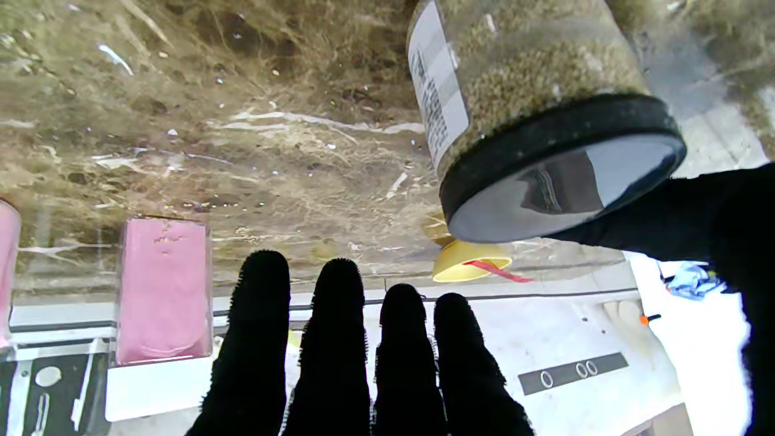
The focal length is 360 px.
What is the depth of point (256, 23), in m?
0.144
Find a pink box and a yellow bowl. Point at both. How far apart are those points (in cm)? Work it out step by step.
Pink box: at (164, 316), depth ≈ 24.9 cm
Yellow bowl: at (461, 252), depth ≈ 43.3 cm
Difference in the image plane ≈ 23.0 cm
Depth difference = 43.3 - 24.9 = 18.4 cm
Straight-line distance = sqrt(difference in the image plane^2 + depth difference^2) = sqrt(23.0^2 + 18.4^2) = 29.5 cm
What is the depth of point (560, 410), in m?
0.638
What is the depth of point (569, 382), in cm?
67.0
